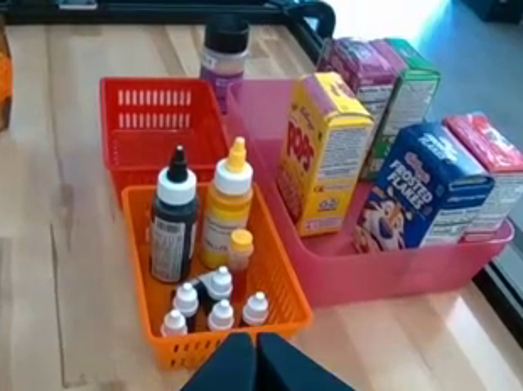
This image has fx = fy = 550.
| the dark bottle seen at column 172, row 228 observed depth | 40.1 cm |
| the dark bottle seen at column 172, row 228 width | 3.5 cm |
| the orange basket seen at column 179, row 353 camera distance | 37.2 cm |
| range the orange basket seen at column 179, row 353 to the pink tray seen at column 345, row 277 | 14.3 cm |
